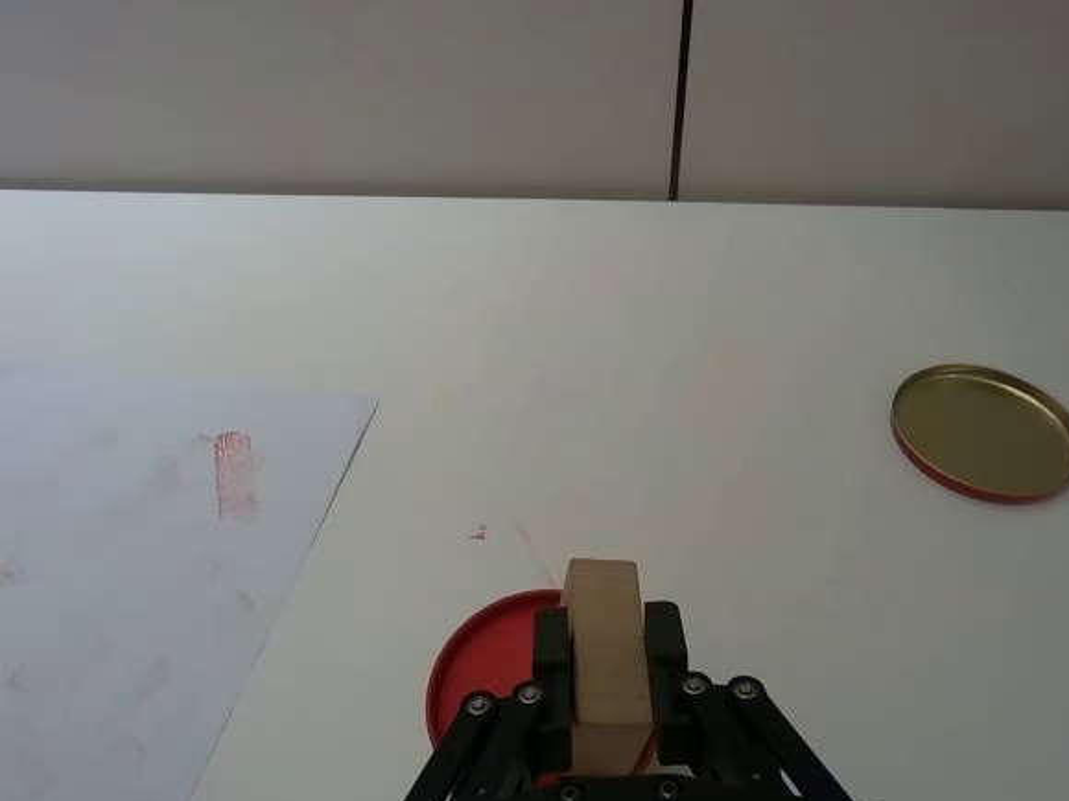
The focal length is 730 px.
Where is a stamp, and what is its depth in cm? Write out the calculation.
Pixel: (601, 604)
Opposite edges: (575, 667), (645, 664)
Apparent span = √((645 - 575)² + (667 - 664)²) = 70 px
Physical span ≈ 1.6 cm
Distance = focal length · physical span / apparent span = 730 · 1.6 / 70 = 16.7 cm
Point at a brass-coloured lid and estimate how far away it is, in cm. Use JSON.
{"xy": [988, 429], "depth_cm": 27.1}
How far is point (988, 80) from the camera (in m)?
0.333
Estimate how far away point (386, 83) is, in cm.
35.3
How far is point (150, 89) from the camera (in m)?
0.361
